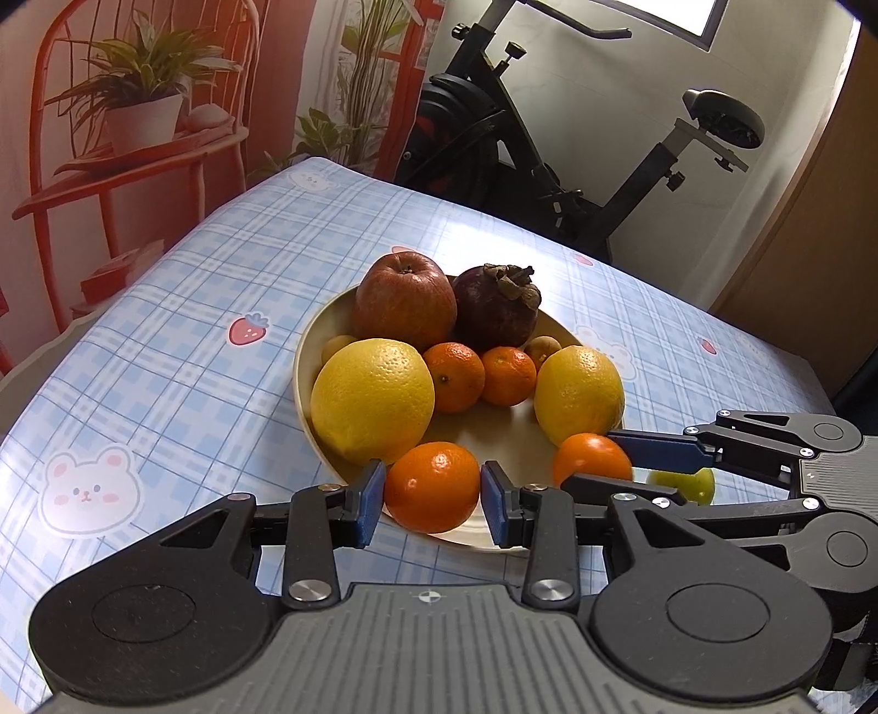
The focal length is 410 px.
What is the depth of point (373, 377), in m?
0.168
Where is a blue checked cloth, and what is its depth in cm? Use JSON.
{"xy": [202, 417], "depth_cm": 19.3}
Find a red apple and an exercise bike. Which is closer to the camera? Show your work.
Red apple: at (404, 301), depth ≈ 21.1 cm
Exercise bike: at (449, 160), depth ≈ 105.4 cm
Compare the depths: 21.1 < 105.4
Closer to the camera: red apple
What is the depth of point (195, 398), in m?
0.200
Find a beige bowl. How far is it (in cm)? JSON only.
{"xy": [510, 437], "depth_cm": 23.2}
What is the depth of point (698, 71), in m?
0.735
